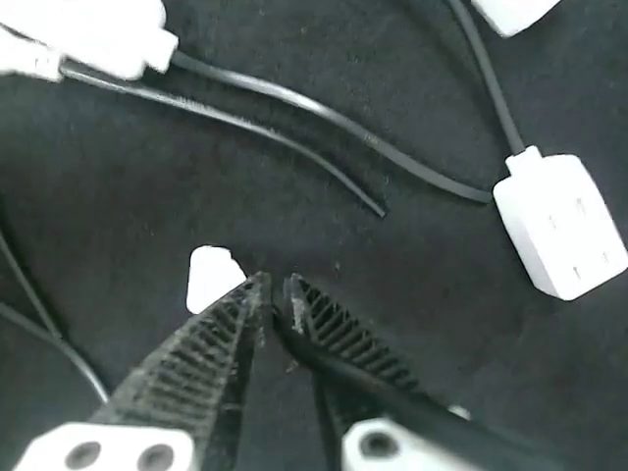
What's the distance to the white plug at (211, 280) from the camera position? Reply in plain English.
The depth is 16.8 centimetres.
Estimate the camera's range to the white outlet socket at (564, 236). Reply in plain English.
Roughly 16.1 centimetres from the viewpoint.
what's the real distance the white outlet socket at (564, 236) to the white plug at (211, 280)
Reply in plain English.
My estimate is 13.1 centimetres.
Between pixel (343, 138) and pixel (309, 27), how far is it? Reply in plain English.
The distance is about 4.0 centimetres.
